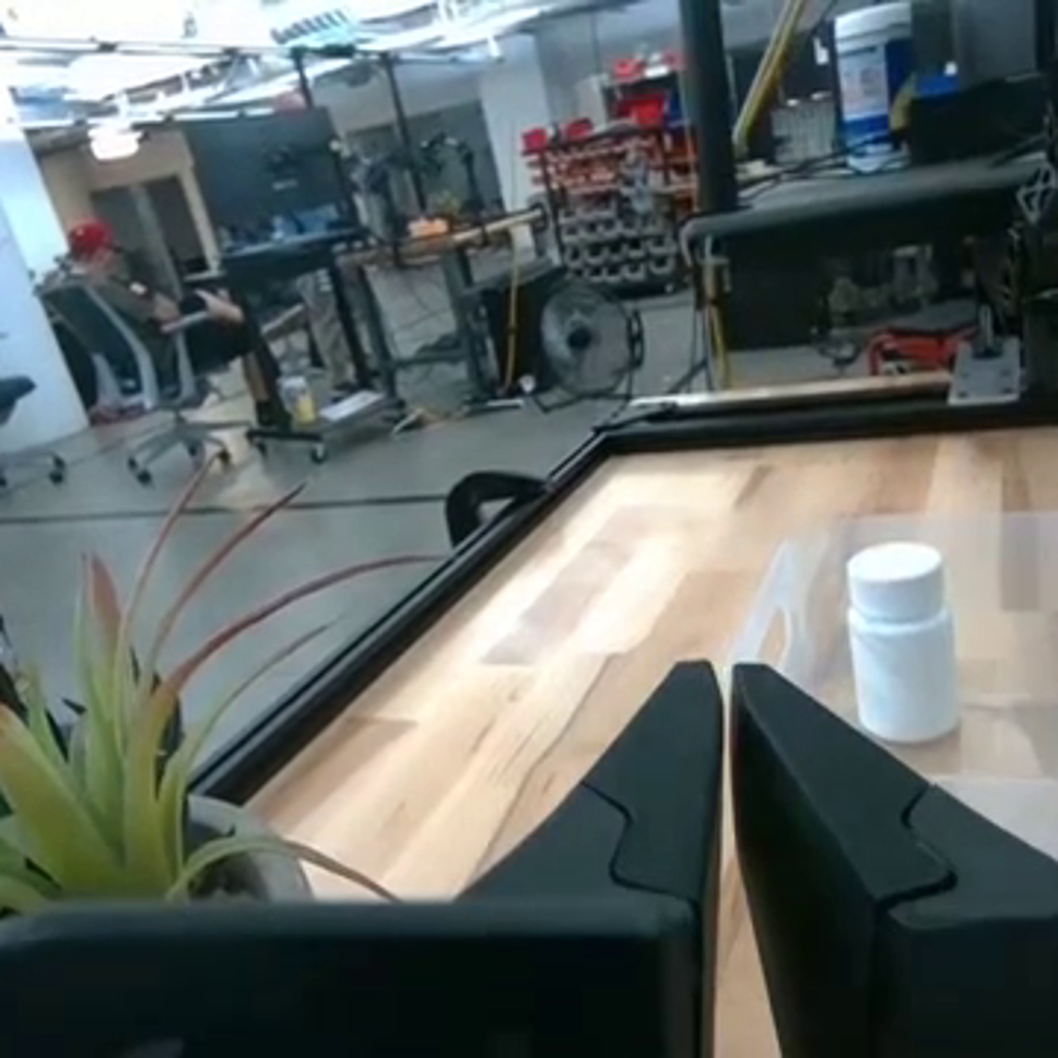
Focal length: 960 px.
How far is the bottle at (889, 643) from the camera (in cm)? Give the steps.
Physical span ≈ 3.8 cm
Edges: (849, 647), (955, 639)
Span in the image = √((955 - 849)² + (647 - 639)²) = 106 px
Distance = focal length × physical span / span in the image = 960 × 3.8 / 106 = 34.4 cm
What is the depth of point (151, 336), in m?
3.79
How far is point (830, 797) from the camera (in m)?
0.07
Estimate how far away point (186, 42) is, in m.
3.97
